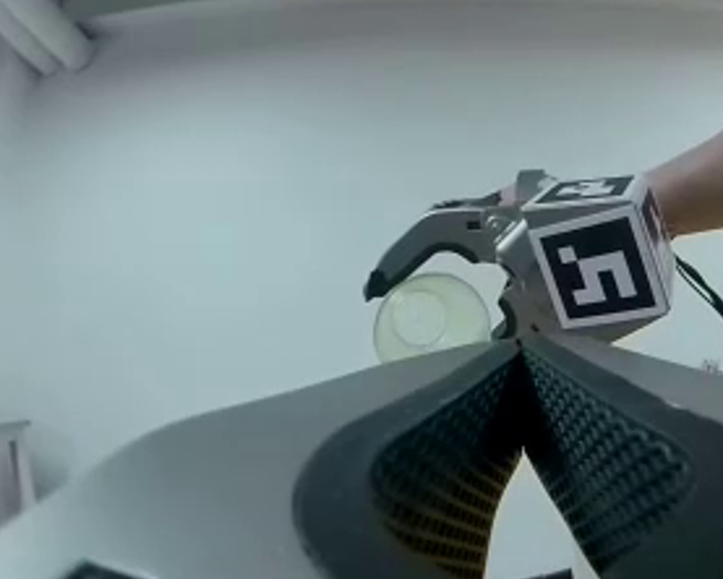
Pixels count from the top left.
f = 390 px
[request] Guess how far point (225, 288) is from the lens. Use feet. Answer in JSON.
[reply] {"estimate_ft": 5.0}
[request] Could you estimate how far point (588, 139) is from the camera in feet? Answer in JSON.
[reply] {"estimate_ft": 4.0}
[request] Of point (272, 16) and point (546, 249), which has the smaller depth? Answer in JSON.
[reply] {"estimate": "point (546, 249)"}
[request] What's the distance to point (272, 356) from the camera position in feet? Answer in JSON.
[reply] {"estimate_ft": 4.9}
